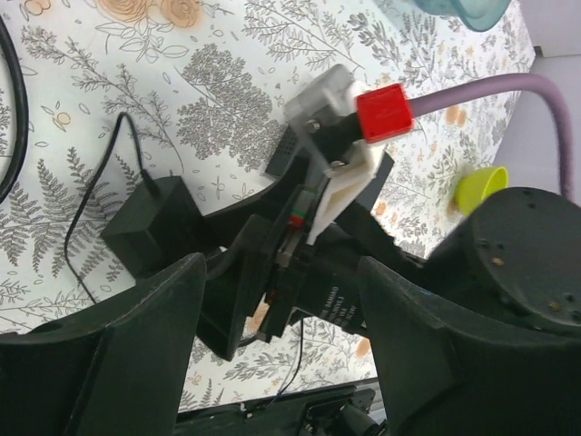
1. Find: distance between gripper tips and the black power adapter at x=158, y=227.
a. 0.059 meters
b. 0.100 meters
b
